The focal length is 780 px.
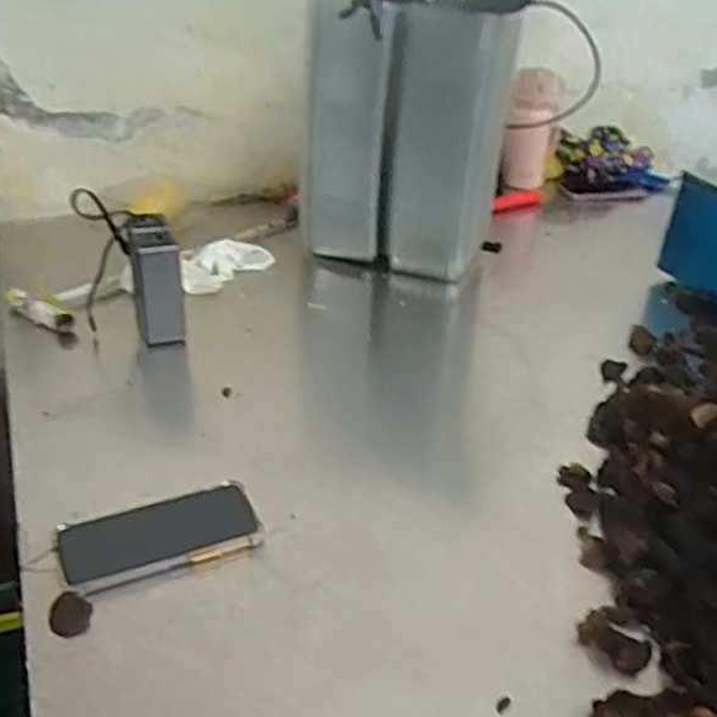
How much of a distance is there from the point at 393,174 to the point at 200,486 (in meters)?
0.557

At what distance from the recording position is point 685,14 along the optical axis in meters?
1.605

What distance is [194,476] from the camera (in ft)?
2.534

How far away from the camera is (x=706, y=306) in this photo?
1131 mm

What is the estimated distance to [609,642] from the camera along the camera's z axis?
604 mm

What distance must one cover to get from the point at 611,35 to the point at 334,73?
2.513ft

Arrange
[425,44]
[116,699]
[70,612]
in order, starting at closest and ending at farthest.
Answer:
[116,699], [70,612], [425,44]

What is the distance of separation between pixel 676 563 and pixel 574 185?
1050 millimetres

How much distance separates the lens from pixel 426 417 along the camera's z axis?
116.0cm

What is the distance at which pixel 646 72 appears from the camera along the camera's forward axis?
163.8 centimetres

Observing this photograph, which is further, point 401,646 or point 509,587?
point 509,587

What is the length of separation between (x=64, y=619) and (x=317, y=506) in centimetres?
23.9

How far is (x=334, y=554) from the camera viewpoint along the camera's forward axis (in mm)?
682

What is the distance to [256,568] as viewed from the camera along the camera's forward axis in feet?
2.164

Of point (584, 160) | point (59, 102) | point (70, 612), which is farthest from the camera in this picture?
point (584, 160)

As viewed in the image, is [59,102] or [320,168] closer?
[320,168]

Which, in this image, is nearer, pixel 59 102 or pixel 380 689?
pixel 380 689

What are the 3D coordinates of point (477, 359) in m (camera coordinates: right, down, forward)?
(0.179, 0.001, 1.171)

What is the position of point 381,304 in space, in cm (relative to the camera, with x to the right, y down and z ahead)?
(3.5, -8.1, 118.9)

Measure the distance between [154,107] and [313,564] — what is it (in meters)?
1.037

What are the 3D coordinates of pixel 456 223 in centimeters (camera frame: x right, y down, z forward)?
(14.1, -19.3, 112.5)

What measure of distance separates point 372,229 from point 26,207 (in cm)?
61.0

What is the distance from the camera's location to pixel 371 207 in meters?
1.143
